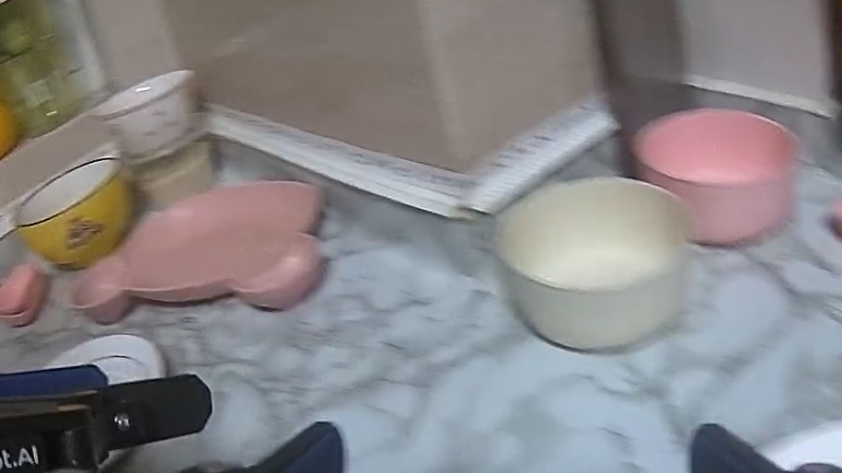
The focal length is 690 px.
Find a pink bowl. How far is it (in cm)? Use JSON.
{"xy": [731, 163], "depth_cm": 50.5}
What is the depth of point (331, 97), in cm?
49.9
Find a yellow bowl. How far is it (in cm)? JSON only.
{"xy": [72, 222], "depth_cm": 54.7}
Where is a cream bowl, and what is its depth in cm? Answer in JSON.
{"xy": [593, 255], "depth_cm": 45.0}
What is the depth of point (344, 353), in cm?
43.0
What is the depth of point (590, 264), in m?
0.45
